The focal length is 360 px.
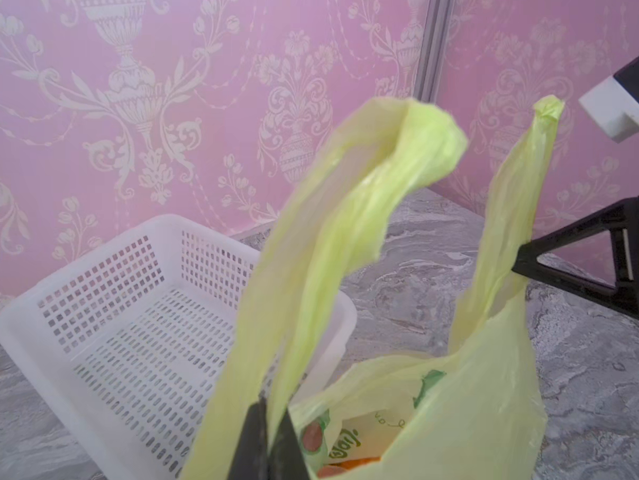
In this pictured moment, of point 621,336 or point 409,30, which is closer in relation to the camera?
point 621,336

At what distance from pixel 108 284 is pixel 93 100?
0.243m

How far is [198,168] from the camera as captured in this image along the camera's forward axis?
0.590 m

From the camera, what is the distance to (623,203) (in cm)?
23.5

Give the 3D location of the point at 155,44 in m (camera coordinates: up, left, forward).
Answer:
(0.259, 0.233, 0.462)

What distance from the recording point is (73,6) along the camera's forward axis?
388 mm

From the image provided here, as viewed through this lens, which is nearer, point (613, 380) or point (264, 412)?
point (264, 412)

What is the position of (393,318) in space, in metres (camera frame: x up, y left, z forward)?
(-0.103, -0.101, 0.541)

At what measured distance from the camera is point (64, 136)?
0.446 metres

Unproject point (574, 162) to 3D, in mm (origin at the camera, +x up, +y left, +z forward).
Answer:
(125, -420, 661)

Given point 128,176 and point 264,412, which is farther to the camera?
point 128,176

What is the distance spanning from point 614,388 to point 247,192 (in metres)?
0.572

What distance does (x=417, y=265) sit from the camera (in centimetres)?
63.3

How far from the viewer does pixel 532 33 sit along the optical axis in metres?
0.642

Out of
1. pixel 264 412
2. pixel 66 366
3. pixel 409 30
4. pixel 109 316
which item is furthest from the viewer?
pixel 409 30

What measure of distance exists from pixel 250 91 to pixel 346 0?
0.226 meters

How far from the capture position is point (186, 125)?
21.36 inches

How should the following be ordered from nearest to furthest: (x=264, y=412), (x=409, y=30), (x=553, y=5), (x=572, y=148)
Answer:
(x=264, y=412)
(x=553, y=5)
(x=572, y=148)
(x=409, y=30)

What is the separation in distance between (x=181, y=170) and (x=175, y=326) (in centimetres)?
23.9

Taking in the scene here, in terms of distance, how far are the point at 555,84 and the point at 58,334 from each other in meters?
0.838

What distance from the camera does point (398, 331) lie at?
52.1 cm

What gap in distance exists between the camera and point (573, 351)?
1.693ft

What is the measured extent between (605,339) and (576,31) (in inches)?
16.90
